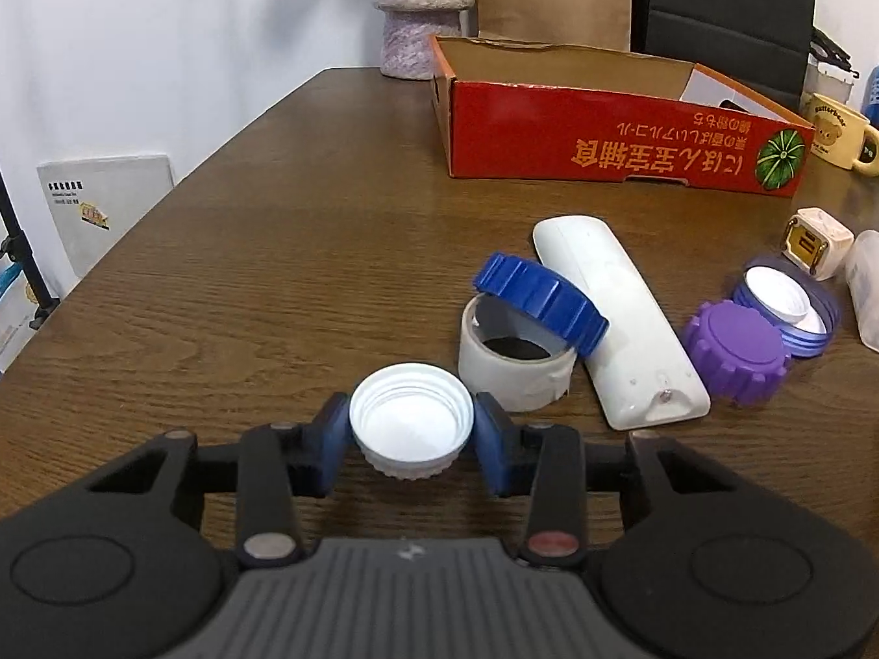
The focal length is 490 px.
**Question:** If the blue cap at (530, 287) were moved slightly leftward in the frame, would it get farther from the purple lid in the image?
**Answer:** Yes.

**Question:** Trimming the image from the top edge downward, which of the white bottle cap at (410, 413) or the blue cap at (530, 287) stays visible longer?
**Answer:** The white bottle cap.

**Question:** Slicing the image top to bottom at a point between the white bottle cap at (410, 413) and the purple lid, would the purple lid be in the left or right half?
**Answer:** Right.

